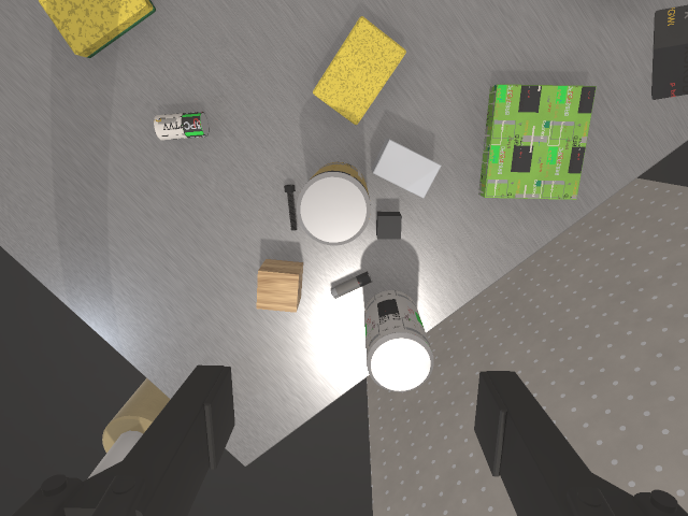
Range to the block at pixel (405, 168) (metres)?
0.438 metres

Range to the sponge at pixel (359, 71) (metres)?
0.432 metres

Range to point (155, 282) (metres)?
0.533 metres

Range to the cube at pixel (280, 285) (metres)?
0.482 metres

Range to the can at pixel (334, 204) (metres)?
0.377 metres

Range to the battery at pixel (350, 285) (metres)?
0.513 metres

